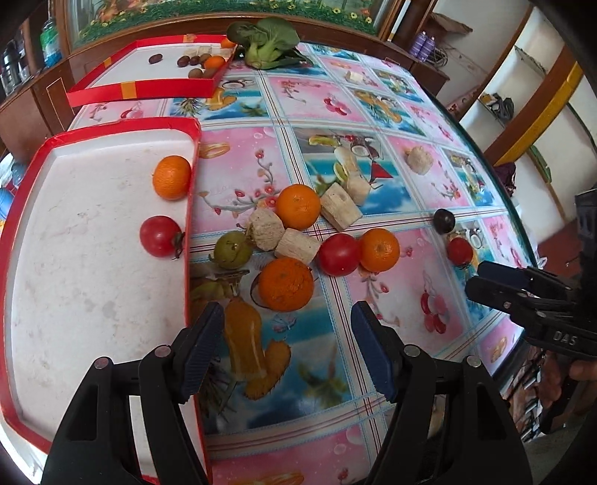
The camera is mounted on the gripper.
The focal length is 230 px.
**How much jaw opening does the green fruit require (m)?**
0.025 m.

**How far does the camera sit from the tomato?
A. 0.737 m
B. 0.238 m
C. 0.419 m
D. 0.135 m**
D

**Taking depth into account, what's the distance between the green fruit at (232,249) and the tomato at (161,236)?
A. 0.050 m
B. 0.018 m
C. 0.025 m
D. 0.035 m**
A

